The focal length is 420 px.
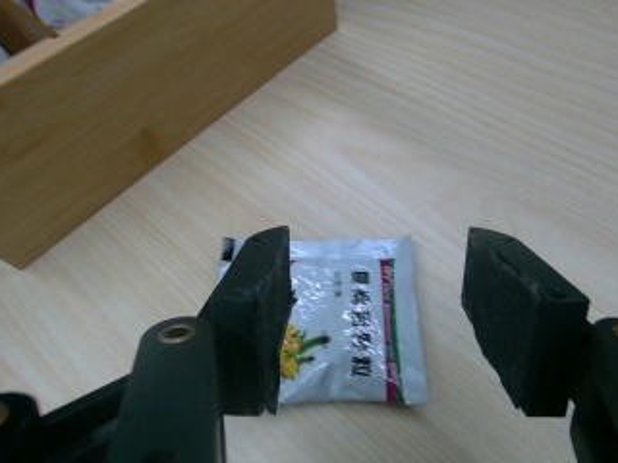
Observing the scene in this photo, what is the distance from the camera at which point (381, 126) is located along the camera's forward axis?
22.5cm

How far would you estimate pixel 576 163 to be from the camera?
19.3 cm

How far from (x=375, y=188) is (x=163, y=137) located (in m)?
0.11

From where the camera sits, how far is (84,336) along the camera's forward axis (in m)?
0.18

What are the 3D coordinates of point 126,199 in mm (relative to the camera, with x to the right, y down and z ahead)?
(-93, -16, 223)

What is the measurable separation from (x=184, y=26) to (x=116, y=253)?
11.2 cm

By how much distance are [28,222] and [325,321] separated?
143 mm

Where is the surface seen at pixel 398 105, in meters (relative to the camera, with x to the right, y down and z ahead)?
(0.050, -0.071, 0.231)

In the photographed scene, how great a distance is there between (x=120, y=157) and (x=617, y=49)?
28.2 centimetres

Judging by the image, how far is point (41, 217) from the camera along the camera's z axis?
20.1cm

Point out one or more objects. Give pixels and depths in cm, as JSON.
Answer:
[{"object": "tea packet", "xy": [352, 319], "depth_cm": 15.8}]

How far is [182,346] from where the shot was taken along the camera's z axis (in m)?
0.07

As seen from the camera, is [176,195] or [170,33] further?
[176,195]

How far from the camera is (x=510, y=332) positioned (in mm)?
75

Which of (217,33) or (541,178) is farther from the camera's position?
(217,33)

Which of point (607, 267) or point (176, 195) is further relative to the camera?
point (176, 195)

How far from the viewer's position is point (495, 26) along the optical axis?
0.26m

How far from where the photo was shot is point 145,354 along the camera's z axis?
0.213 ft
